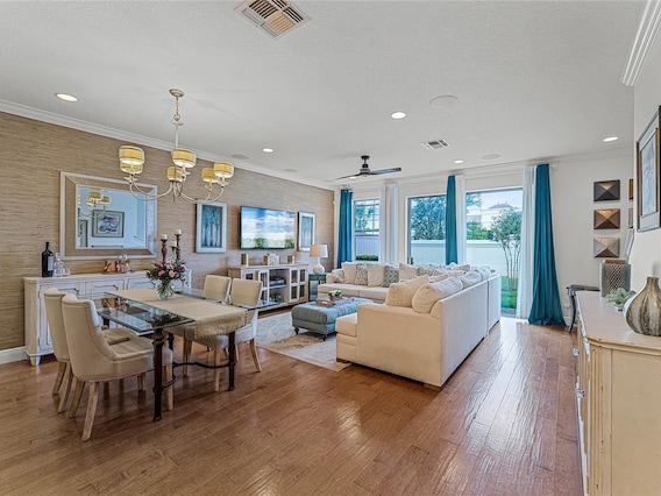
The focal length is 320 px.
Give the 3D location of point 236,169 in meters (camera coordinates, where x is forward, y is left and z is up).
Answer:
(5.78, 1.67, 1.42)

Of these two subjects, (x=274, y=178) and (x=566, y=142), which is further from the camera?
(x=274, y=178)

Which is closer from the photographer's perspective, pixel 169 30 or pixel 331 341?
pixel 169 30

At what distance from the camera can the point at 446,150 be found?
4.79 metres

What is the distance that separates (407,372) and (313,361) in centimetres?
109

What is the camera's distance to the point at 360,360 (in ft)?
11.0

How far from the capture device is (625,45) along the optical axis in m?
2.12

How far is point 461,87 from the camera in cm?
282

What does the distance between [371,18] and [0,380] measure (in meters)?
4.49

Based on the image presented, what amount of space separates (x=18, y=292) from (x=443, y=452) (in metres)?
4.55

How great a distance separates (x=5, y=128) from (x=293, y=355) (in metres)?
3.95

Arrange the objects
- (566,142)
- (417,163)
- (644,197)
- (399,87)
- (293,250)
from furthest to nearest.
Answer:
(293,250) > (417,163) > (566,142) > (399,87) > (644,197)

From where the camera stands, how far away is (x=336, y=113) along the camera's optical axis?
350 cm

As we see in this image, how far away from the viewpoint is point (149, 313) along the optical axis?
2684mm

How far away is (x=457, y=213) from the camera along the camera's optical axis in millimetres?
6065

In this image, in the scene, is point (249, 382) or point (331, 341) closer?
point (249, 382)

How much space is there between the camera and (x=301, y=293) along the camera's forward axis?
6.81m

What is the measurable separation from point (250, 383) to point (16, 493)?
1.56 metres

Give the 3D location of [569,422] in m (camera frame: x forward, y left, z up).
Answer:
(2.28, -1.80, -1.30)

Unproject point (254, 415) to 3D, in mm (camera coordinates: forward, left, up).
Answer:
(2474, 582, -1292)

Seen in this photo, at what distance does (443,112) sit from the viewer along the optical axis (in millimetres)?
3376

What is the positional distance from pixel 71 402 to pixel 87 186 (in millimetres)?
2601

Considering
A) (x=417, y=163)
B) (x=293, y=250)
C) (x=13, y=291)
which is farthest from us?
(x=293, y=250)
